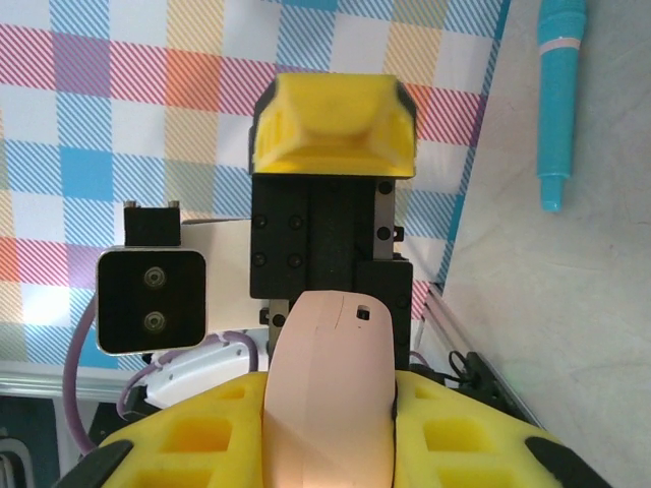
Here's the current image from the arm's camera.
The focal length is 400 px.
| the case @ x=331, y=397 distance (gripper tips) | 0.8 inches |
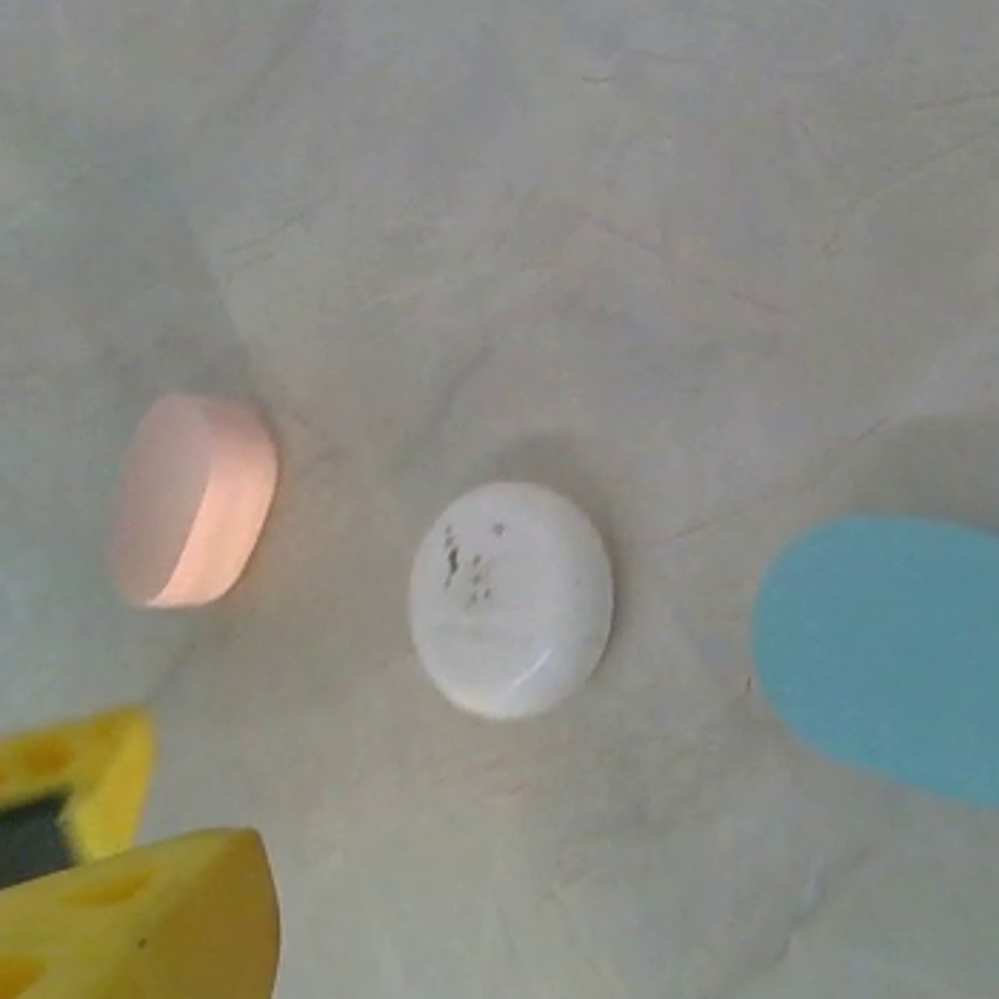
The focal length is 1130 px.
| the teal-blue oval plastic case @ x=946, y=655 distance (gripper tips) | 3.5 inches |
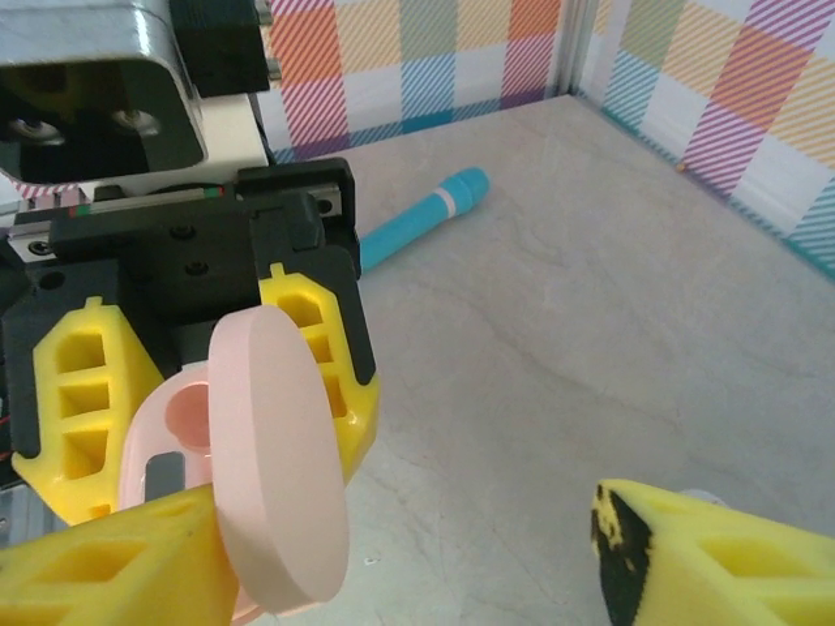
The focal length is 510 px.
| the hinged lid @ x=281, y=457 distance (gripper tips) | 1.1 inches |
